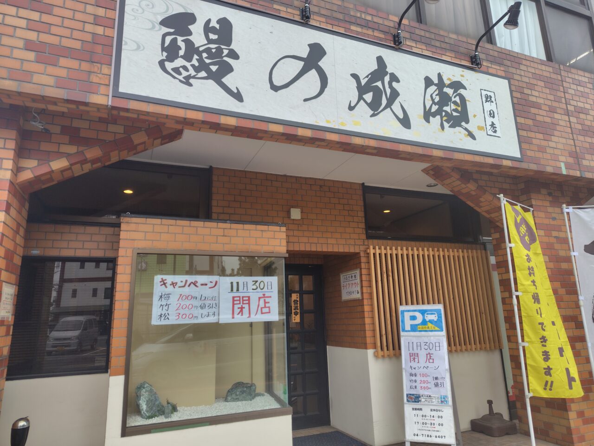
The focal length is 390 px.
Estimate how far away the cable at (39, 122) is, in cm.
266.0
